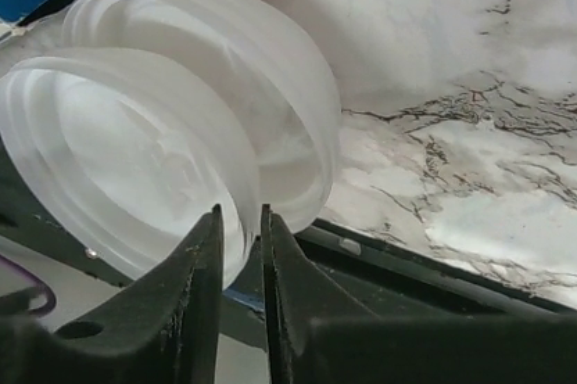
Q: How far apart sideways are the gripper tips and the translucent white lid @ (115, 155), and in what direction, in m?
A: 0.043m to the left
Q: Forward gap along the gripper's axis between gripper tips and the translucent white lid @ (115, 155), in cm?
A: 3.4cm
